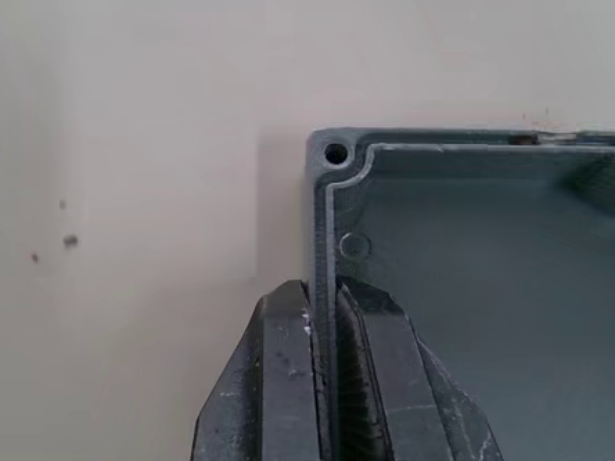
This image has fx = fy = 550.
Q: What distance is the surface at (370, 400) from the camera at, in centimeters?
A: 6.5
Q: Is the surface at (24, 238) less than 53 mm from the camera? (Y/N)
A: N
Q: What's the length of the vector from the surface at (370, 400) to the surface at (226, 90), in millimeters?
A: 75
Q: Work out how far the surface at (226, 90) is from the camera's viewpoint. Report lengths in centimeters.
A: 11.5
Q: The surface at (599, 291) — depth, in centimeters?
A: 10.7
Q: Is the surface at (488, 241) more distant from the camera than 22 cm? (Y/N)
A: N
